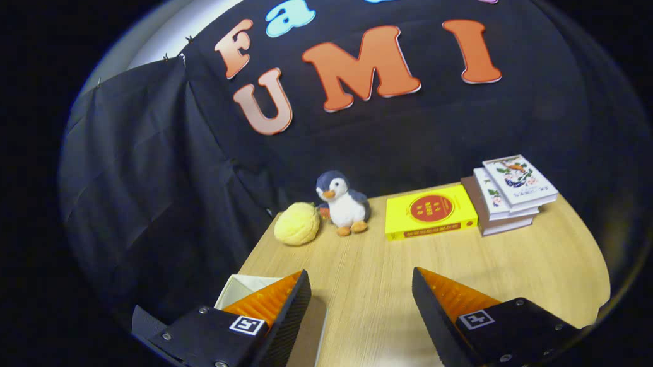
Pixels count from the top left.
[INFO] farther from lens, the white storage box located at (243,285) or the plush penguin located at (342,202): The plush penguin.
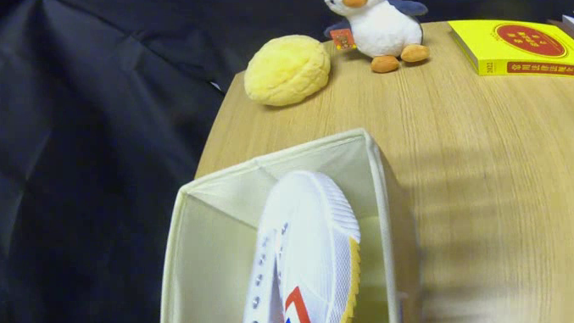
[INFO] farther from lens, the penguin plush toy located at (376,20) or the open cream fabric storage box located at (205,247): The penguin plush toy.
